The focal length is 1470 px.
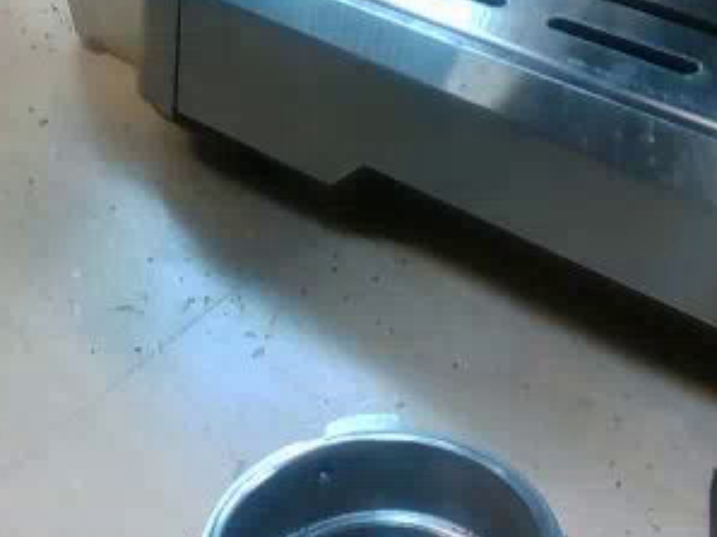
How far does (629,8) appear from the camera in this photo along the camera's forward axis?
1.068 ft

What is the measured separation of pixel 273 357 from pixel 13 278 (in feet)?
0.249

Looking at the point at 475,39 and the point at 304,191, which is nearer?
the point at 475,39

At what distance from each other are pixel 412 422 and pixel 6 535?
8.8cm

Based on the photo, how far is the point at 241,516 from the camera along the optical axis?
0.804ft

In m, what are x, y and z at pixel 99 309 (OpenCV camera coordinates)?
(-0.062, 0.010, 0.351)

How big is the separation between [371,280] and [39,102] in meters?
0.131

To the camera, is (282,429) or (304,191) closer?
(282,429)

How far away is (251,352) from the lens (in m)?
0.335

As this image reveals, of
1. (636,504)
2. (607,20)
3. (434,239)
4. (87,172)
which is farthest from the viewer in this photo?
(87,172)

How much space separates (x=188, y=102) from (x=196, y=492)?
115 mm

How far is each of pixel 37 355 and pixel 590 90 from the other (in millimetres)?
140

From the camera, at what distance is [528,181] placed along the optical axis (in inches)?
12.18

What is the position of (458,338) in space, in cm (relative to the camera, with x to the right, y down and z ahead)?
(2.2, 1.6, 33.2)

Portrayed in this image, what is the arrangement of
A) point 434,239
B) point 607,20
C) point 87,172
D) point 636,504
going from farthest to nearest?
point 87,172
point 434,239
point 607,20
point 636,504

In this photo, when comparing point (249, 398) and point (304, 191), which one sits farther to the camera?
point (304, 191)

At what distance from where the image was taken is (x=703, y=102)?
0.971 ft

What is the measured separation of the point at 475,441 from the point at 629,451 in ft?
0.101

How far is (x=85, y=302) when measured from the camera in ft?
1.160

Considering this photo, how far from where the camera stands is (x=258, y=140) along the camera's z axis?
1.196 ft

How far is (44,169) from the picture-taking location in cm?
39.8

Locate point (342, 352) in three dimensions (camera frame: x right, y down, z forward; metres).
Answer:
(-0.004, 0.019, 0.332)

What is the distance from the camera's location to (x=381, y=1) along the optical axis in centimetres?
33.9
